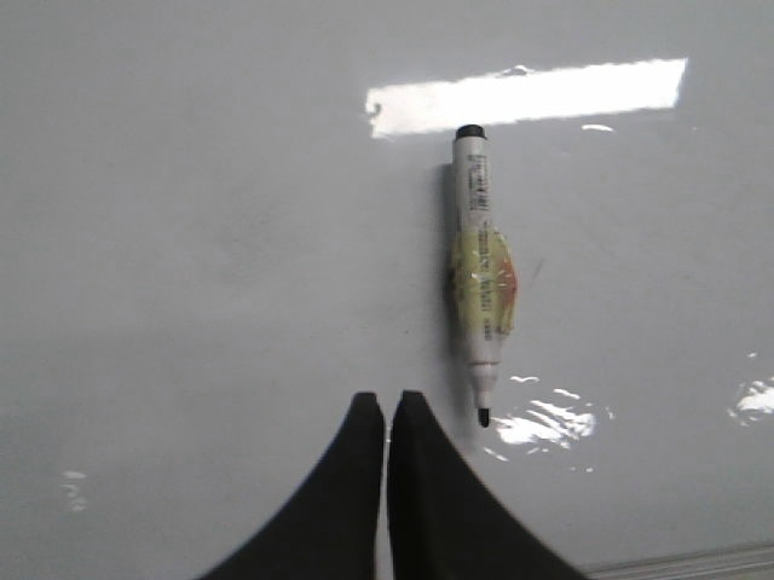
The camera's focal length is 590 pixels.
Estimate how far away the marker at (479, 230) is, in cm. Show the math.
True size ≈ 11.2 cm
Opposite edges: (471, 124), (493, 388)
Size in pixels = sqrt((493 - 471)^2 + (388 - 124)^2) = 265 px
Distance from the camera = focal length * true size / size in pixels = 590 * 11.2 / 265 = 24.9 cm
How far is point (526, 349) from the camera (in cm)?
26.7
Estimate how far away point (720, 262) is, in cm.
28.1
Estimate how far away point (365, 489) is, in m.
0.08
